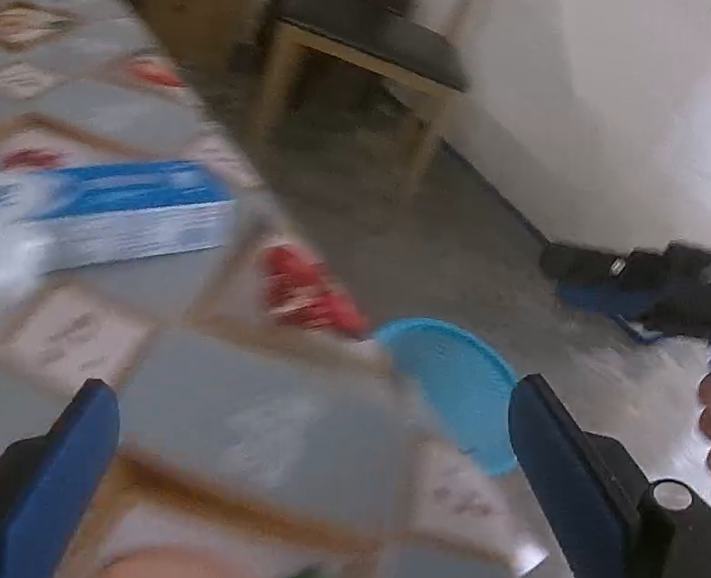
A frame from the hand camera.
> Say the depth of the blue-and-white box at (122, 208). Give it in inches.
11.2 inches
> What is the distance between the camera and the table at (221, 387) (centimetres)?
27.0 centimetres
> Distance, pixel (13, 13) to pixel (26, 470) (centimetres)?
63.3 centimetres
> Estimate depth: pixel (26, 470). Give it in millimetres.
77 millimetres
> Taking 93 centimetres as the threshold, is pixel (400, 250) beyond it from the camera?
yep
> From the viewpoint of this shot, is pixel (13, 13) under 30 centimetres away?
nope
